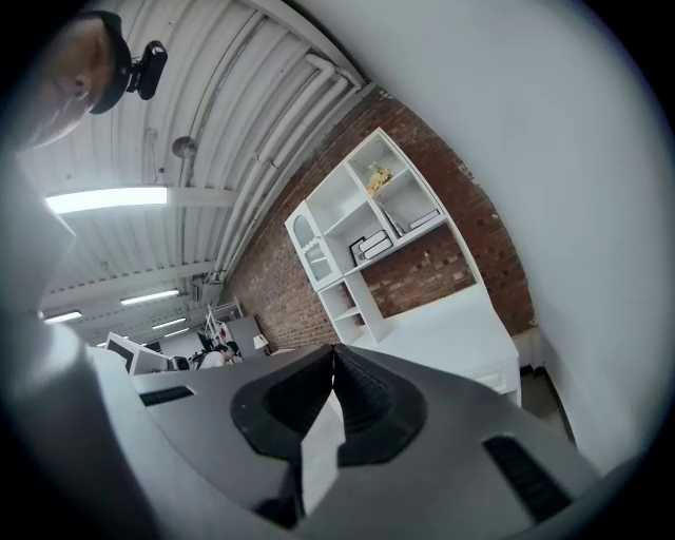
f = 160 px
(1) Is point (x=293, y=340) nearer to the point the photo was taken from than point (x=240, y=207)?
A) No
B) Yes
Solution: A
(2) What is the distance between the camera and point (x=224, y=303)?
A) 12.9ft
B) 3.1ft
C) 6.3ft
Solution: A
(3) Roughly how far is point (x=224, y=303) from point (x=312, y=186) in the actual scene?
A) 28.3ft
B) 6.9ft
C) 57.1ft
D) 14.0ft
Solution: D
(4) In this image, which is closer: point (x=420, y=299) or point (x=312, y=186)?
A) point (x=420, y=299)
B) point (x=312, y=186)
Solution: A
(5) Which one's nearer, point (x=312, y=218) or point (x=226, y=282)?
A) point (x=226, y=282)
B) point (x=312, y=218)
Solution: B
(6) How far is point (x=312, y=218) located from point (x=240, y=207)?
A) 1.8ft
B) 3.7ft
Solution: B
